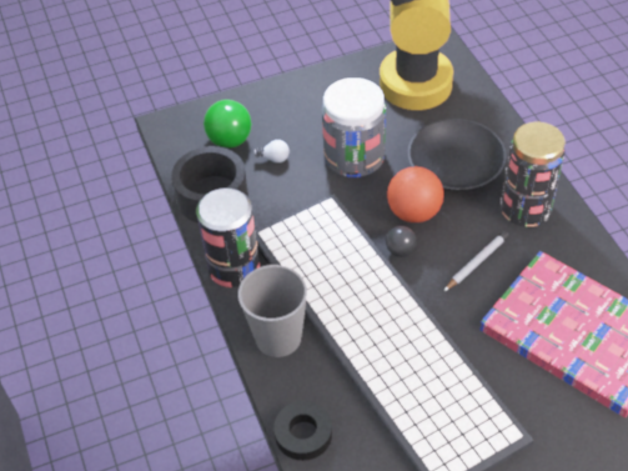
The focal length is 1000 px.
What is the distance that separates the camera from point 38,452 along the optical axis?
6.121 feet

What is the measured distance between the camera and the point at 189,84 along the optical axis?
2491 millimetres

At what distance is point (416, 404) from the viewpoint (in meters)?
1.133

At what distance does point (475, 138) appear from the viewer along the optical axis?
1.402m

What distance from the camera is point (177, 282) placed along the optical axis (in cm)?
210.3

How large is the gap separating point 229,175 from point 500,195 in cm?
37.2

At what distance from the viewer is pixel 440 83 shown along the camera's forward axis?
1443 millimetres

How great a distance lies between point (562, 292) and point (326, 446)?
13.89 inches

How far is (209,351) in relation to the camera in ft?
6.535

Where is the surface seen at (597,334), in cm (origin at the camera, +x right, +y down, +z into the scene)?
(33.9, 11.8, 118.1)

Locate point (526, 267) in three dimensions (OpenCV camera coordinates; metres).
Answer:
(0.267, 0.041, 1.247)

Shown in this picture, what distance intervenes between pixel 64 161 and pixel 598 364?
5.023 ft

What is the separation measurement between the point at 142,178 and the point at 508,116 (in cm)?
108.9

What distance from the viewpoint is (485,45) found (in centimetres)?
254.1

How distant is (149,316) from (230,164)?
30.57 inches

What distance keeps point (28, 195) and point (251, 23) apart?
0.760 m

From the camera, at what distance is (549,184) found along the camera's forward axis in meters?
1.246

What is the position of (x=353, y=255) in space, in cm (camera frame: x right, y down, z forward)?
(5.1, 2.6, 127.3)
